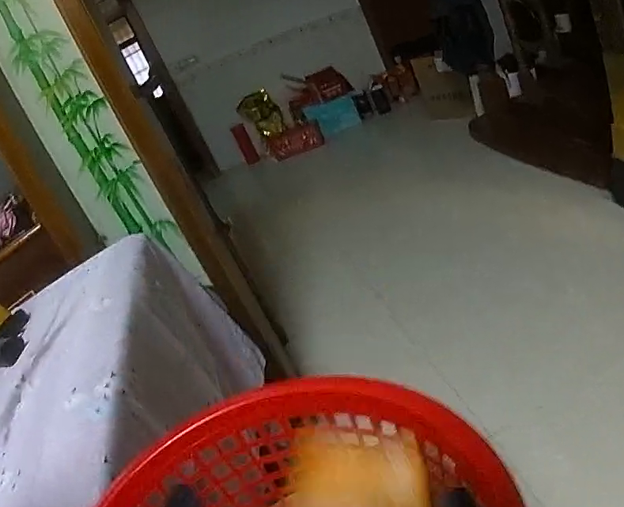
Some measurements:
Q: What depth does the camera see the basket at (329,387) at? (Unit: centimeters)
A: about 22.0 cm
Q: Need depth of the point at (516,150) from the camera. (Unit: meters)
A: about 2.418 m
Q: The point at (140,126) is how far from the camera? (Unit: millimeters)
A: about 920 mm
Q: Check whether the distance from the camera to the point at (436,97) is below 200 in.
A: yes
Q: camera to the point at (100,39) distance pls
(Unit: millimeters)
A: about 837 mm
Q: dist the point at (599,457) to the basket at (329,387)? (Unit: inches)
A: about 38.4 in
